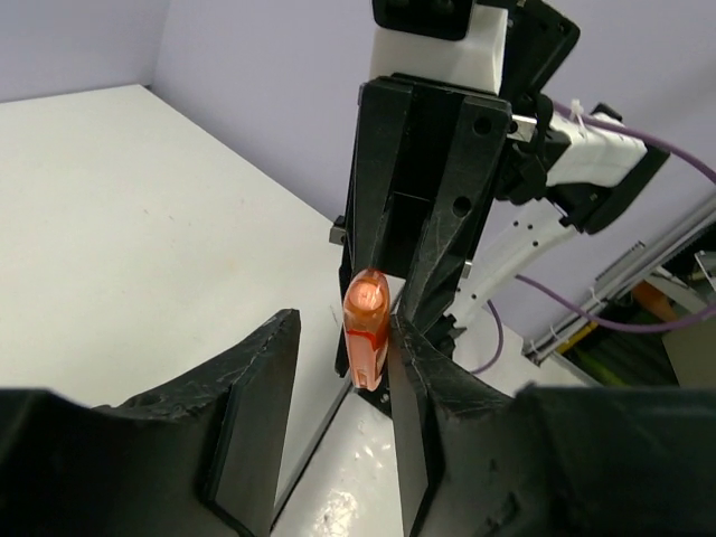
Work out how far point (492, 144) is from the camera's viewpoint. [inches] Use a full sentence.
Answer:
Point (492, 144) is at a depth of 7.0 inches.
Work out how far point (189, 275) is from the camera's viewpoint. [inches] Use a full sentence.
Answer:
Point (189, 275) is at a depth of 24.7 inches.
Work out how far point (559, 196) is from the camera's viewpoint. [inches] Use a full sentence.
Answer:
Point (559, 196) is at a depth of 20.0 inches.
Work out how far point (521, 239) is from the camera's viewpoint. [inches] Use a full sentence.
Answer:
Point (521, 239) is at a depth of 21.5 inches.
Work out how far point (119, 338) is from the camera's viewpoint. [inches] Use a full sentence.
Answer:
Point (119, 338) is at a depth of 20.1 inches.
